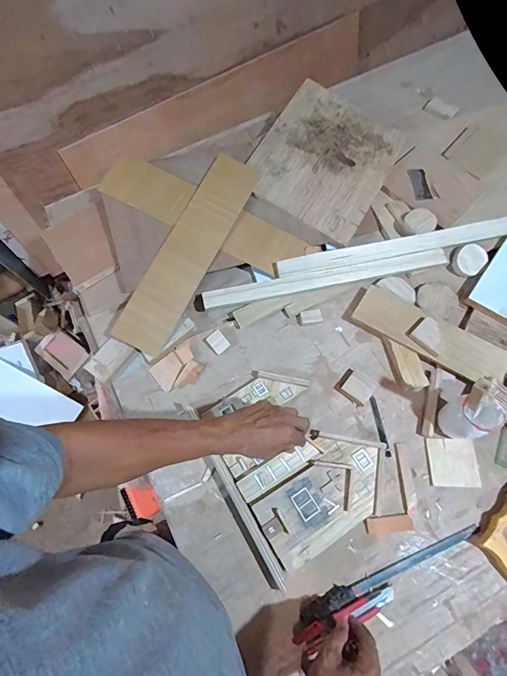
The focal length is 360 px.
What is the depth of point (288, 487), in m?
0.597
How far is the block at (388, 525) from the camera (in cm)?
58.4
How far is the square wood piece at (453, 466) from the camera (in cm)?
61.3
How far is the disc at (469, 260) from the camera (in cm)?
73.1
